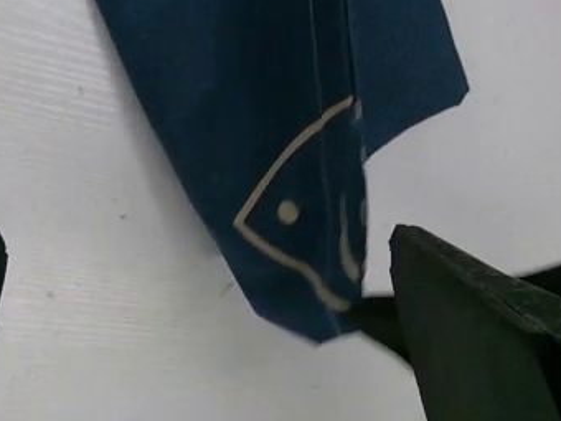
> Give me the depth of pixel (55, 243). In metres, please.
Roughly 0.330 metres from the viewpoint.
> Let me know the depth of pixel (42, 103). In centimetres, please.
30.3 centimetres from the camera.
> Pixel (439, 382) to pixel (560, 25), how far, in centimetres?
About 45.6 centimetres.
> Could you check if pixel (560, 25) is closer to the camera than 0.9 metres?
Yep.
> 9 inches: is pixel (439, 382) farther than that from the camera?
Nope.
